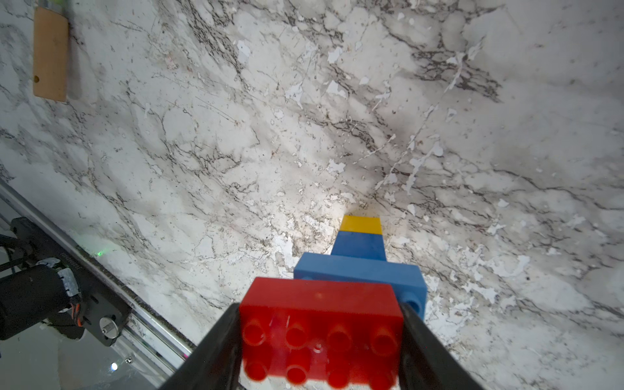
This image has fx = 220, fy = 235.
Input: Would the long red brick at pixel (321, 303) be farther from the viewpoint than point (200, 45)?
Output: no
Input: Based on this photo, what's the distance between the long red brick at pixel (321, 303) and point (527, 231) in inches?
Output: 7
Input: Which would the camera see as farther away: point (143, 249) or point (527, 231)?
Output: point (143, 249)
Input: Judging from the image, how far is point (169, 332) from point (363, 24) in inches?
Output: 15
